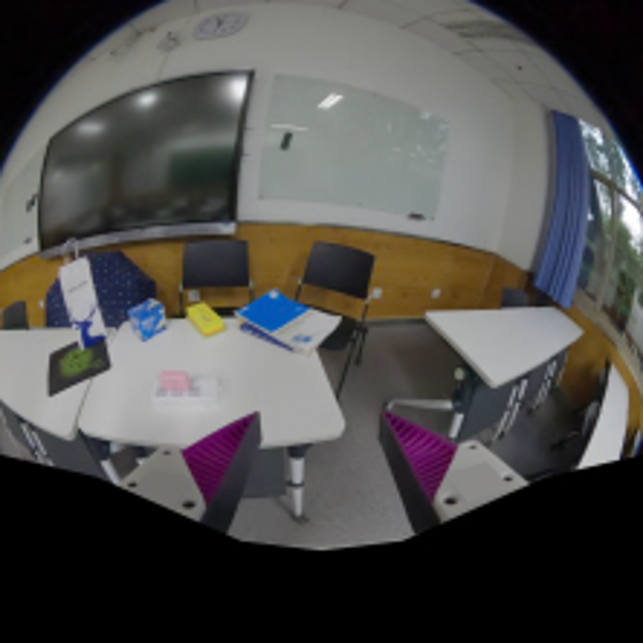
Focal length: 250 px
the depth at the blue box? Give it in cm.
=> 84 cm.
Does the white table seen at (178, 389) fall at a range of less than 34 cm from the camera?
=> No.
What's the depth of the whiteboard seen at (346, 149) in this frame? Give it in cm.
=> 149 cm.
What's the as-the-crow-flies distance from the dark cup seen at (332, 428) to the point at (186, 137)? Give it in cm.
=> Not in this picture.
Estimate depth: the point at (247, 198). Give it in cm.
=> 154 cm.
